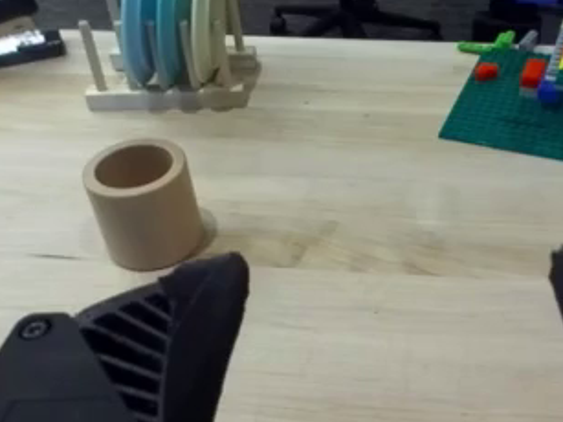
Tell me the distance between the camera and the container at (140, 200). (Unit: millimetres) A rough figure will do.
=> 391
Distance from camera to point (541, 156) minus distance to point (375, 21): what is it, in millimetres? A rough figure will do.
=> -1941
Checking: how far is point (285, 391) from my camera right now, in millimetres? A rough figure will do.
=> 343
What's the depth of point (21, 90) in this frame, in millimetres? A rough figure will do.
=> 616
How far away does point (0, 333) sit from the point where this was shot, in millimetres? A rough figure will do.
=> 399
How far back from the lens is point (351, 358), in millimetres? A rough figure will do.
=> 353
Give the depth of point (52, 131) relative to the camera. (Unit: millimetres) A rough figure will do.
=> 560
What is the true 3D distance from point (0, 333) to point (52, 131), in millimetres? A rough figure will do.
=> 208
